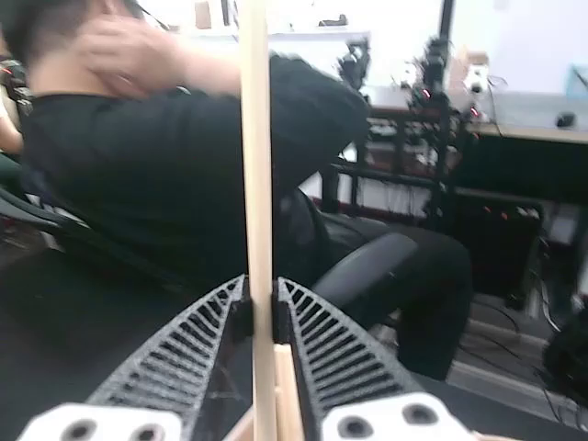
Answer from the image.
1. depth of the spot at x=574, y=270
~1.307 meters
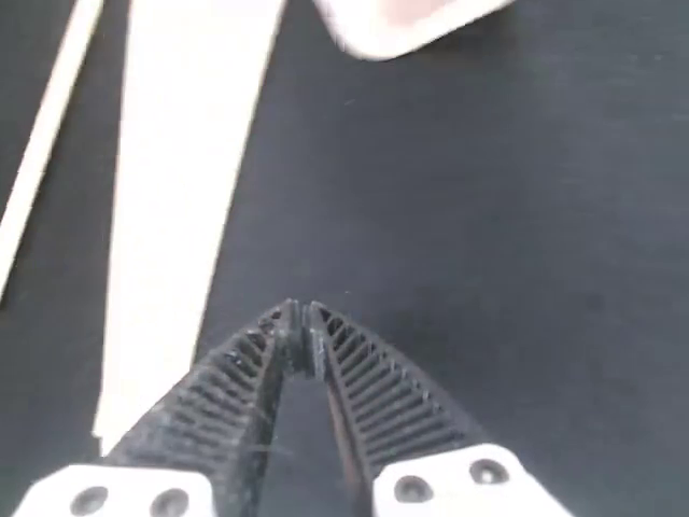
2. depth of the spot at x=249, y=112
~0.176 meters
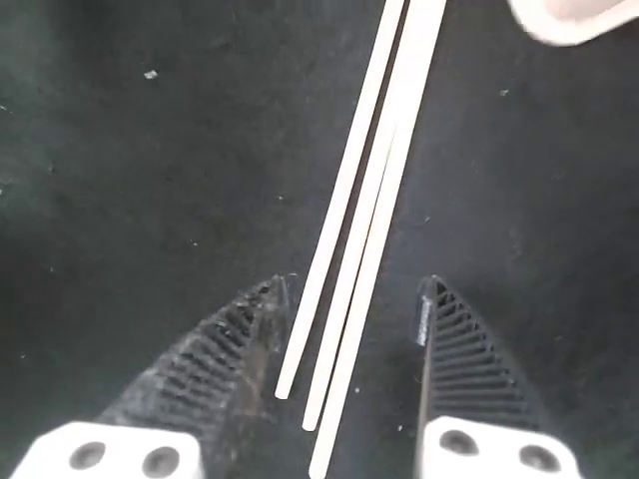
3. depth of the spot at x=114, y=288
~0.158 meters
